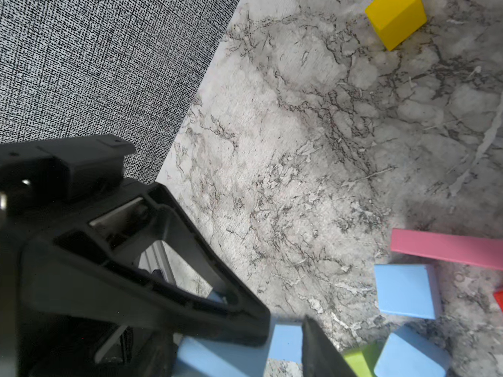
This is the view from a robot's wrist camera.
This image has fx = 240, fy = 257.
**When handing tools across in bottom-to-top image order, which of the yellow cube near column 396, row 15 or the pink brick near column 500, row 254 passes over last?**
the yellow cube

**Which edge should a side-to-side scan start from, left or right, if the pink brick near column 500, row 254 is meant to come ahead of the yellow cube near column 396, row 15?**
right

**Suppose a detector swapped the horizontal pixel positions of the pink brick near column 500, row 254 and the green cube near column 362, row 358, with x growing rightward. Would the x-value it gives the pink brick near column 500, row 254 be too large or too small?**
too small

